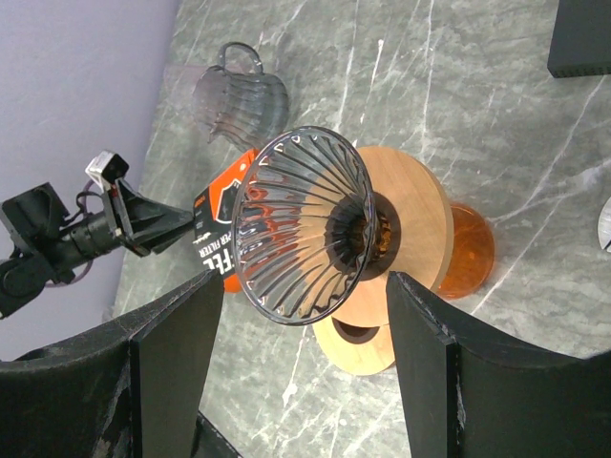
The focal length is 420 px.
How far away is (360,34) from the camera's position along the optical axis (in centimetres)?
47.5

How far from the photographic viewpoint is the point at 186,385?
0.112 meters

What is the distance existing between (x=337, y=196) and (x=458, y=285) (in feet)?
0.463

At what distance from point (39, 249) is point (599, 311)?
1.952 feet

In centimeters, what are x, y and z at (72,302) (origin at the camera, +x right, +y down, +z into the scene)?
(-45.8, 14.5, 82.6)

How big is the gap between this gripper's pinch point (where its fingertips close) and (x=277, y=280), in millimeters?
108

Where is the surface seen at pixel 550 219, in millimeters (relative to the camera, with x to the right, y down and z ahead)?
(196, -7, 323)

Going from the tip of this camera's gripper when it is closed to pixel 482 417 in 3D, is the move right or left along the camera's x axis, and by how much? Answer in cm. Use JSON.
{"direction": "right", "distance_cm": 2.7}

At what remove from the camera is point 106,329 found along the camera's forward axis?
92mm

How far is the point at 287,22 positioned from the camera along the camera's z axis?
1.852ft

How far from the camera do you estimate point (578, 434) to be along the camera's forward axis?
0.146ft

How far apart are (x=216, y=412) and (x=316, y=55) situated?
0.507 metres

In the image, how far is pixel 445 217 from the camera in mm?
238

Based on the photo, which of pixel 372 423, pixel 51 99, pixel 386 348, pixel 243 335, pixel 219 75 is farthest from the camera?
pixel 51 99

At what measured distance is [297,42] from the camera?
21.52 inches

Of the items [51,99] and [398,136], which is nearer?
[398,136]

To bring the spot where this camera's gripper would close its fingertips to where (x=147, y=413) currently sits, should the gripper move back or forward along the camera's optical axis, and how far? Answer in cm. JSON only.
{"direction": "back", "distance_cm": 6.3}

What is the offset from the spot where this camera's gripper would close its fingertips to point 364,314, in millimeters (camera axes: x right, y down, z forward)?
(39, 38, 119)

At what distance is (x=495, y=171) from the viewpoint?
35.7 centimetres

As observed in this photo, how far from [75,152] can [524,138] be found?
2.392 ft

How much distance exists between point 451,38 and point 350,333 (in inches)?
12.09

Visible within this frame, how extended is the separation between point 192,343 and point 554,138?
1.084ft

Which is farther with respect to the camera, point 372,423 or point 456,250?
point 372,423

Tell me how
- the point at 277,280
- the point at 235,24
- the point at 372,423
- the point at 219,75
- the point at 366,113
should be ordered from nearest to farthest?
the point at 277,280 → the point at 372,423 → the point at 366,113 → the point at 219,75 → the point at 235,24

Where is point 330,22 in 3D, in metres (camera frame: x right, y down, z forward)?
(0.032, -0.256, 0.509)

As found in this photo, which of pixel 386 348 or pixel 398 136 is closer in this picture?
pixel 386 348

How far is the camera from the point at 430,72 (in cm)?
40.9
